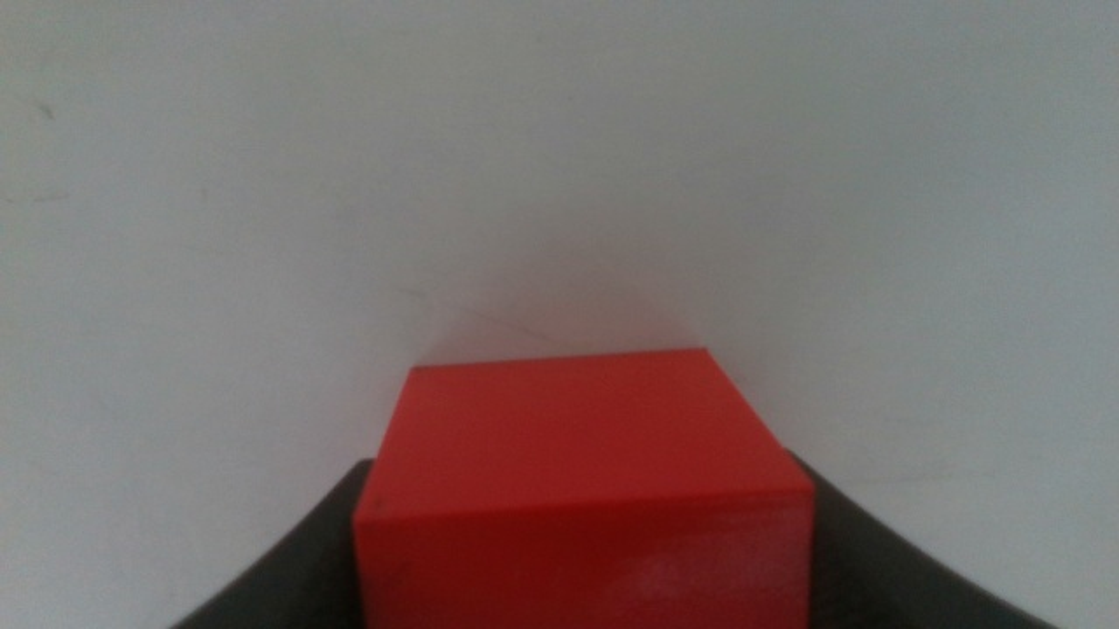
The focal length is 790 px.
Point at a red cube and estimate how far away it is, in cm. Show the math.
Location: (588, 495)
Endpoints: (364, 489), (812, 489)
Size in the image = 812 - 364 = 448 px
Real size ~ 5.4 cm
Distance = focal length * real size / size in the image = 790 * 5.4 / 448 = 9.5 cm
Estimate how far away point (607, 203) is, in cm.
13.5
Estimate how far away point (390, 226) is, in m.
0.130
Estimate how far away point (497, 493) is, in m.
0.092
